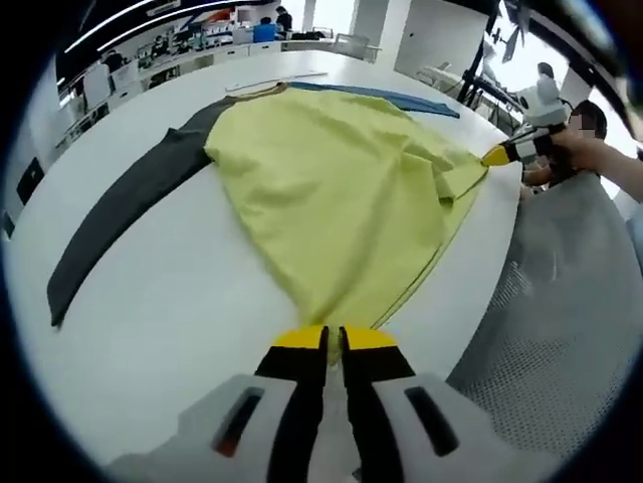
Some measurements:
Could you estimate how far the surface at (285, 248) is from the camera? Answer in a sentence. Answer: The range from the camera to the surface at (285, 248) is 15.0 centimetres.
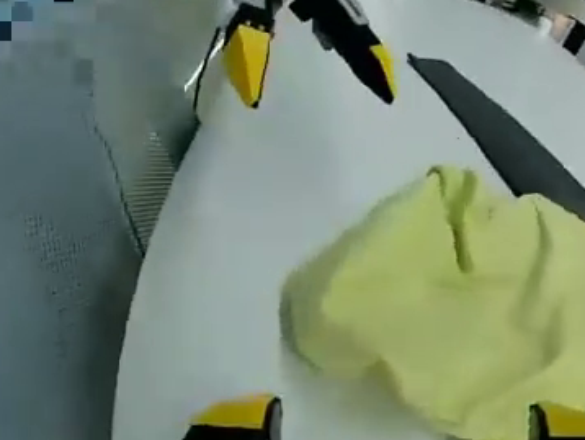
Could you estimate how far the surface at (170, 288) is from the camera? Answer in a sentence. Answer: The range from the camera to the surface at (170, 288) is 19.2 centimetres.
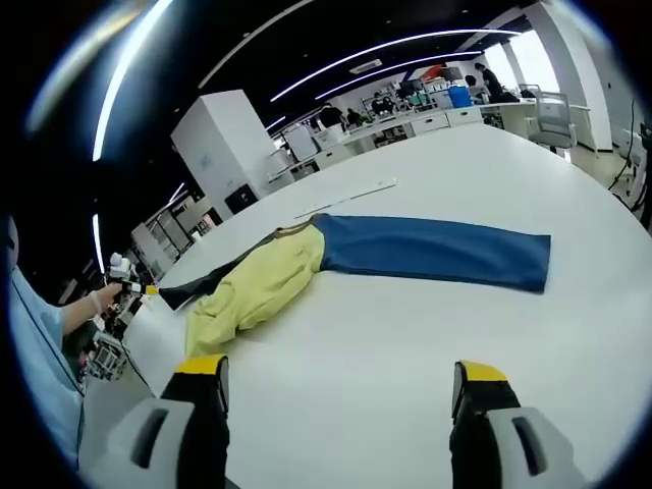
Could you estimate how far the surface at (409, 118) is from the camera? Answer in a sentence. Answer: The range from the camera to the surface at (409, 118) is 187.7 centimetres.
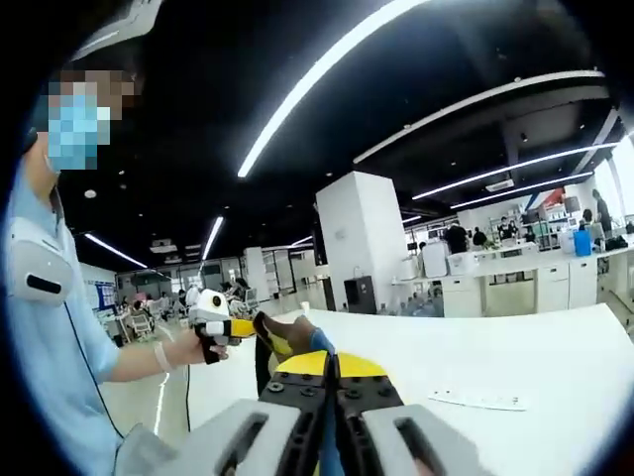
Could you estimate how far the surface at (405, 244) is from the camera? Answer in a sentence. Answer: The range from the camera to the surface at (405, 244) is 330.5 centimetres.
